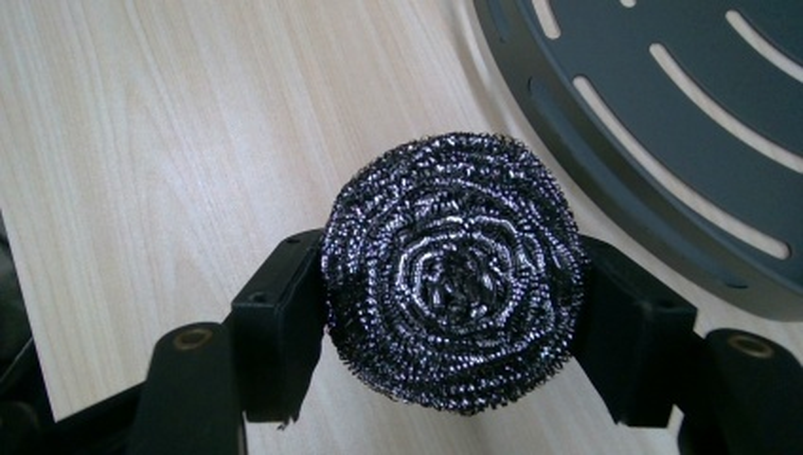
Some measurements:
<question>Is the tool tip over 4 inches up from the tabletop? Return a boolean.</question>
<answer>False</answer>
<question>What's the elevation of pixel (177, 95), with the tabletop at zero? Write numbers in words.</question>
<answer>Zero inches</answer>
